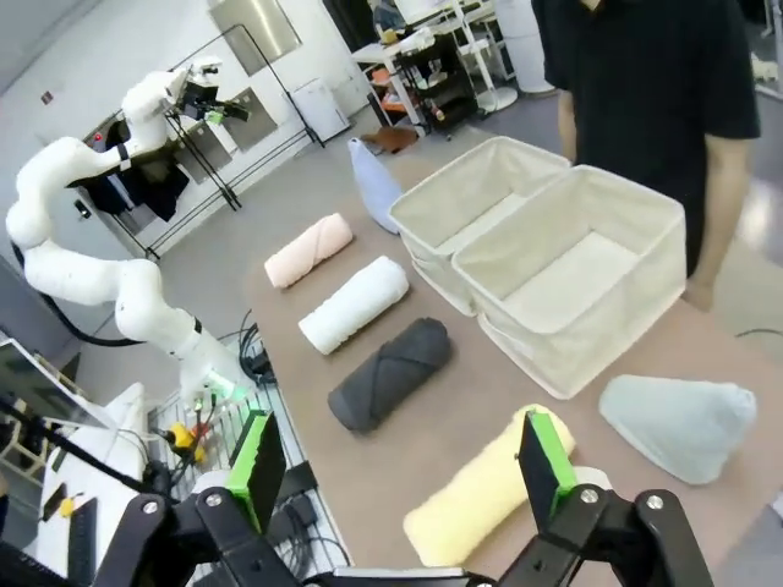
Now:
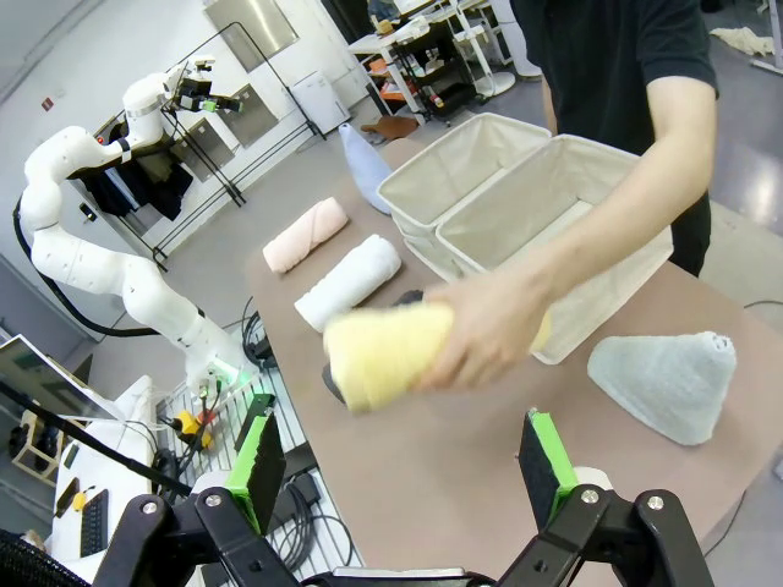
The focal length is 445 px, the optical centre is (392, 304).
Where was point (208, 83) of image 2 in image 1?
[214, 89]
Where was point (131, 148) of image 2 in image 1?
[130, 156]
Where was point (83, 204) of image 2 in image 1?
[78, 201]
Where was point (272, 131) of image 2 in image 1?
[270, 136]
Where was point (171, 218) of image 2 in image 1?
[166, 219]
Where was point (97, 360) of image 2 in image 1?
[85, 361]
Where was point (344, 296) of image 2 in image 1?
[350, 318]
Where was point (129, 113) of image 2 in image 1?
[130, 119]
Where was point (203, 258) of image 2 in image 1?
[196, 261]
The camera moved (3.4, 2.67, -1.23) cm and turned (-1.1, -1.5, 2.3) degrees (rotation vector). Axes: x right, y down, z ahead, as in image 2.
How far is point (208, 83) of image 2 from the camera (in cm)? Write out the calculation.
In image 1: (214, 89)
Lens distortion: too large to triangulate
Estimated depth ~ 94.5 cm
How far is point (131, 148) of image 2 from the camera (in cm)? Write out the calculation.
In image 1: (130, 156)
Lens distortion: too large to triangulate
Estimated depth ~ 97.1 cm
